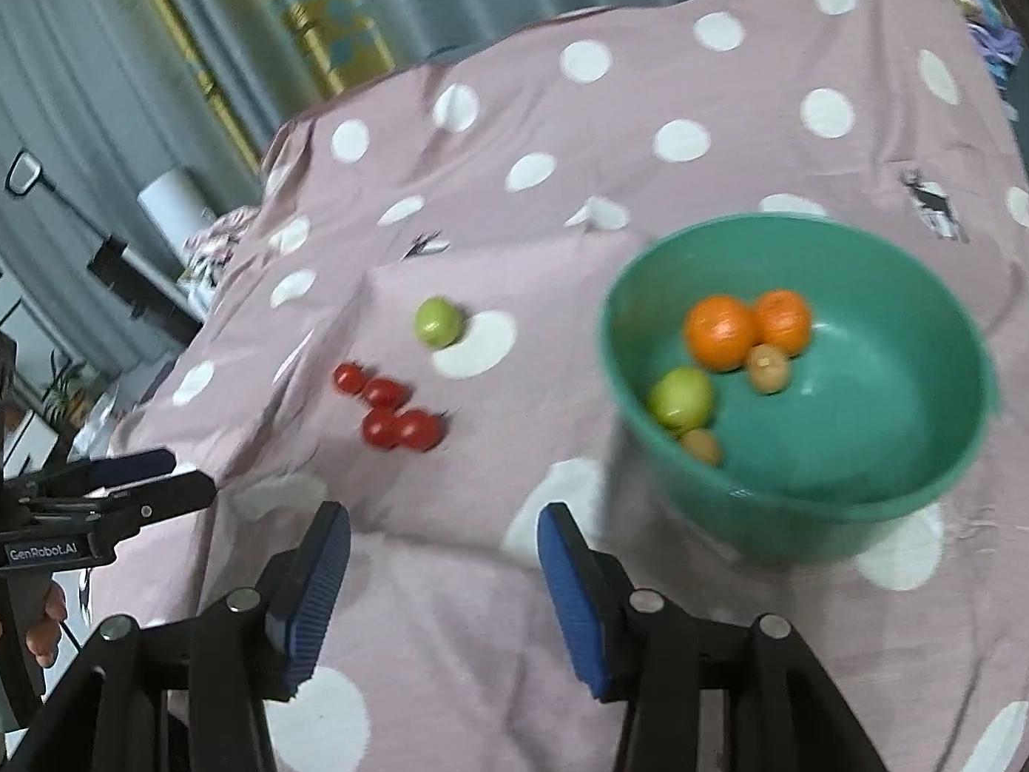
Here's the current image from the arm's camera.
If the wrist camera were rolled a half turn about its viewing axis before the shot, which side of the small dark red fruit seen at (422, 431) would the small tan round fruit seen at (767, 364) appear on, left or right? left
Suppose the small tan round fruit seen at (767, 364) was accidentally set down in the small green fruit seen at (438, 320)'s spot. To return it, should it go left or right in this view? right
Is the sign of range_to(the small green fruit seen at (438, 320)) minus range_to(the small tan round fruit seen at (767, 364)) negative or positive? positive
